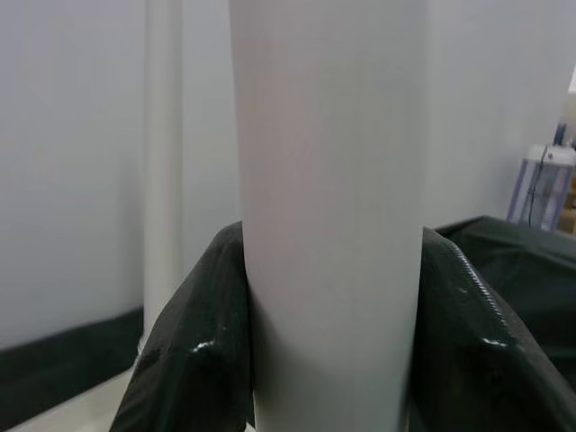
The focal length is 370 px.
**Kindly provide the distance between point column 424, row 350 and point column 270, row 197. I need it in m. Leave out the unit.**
0.038

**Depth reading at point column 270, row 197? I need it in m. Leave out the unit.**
0.061

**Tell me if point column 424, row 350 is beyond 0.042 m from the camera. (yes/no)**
Yes.

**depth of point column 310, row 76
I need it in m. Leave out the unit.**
0.056

